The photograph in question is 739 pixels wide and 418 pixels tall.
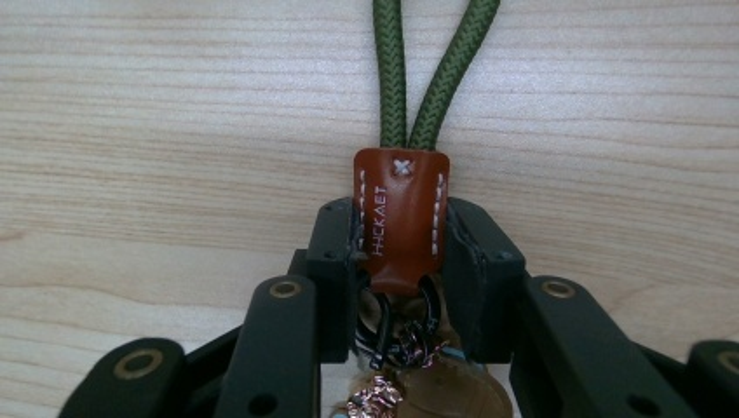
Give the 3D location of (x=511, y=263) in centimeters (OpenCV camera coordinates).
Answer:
(2.7, 1.0, 7.1)

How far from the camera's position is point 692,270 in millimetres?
108

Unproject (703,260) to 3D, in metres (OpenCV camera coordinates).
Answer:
(0.096, 0.014, 0.108)

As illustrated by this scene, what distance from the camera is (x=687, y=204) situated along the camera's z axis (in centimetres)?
10.5

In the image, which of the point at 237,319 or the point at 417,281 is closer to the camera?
the point at 417,281

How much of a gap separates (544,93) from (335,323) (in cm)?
8.2

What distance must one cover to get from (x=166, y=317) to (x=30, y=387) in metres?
0.055

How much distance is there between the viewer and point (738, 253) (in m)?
0.107

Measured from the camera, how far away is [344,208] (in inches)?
3.49

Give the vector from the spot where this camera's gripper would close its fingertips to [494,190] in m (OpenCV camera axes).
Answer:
(0.027, -0.014, -0.005)

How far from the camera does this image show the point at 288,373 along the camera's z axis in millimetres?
52

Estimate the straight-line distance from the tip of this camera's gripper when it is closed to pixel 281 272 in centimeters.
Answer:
3.7

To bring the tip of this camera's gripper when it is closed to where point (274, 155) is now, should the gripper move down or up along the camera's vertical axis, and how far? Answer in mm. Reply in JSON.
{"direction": "up", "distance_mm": 24}

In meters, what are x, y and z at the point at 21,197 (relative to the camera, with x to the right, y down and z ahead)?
(-0.106, -0.004, 0.115)

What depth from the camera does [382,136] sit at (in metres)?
0.094

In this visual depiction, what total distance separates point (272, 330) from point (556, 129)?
91 mm

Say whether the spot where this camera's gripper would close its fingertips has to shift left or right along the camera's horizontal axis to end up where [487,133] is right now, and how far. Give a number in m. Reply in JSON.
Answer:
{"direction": "right", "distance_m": 0.024}

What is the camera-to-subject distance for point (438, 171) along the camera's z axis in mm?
84

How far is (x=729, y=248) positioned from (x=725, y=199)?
1.4 centimetres

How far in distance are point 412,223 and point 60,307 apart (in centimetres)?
11.7

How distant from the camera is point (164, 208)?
0.113 m

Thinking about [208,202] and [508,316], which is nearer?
[508,316]

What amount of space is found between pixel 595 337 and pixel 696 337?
83 millimetres

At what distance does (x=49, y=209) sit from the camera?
0.115 metres

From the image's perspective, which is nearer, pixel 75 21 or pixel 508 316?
pixel 508 316
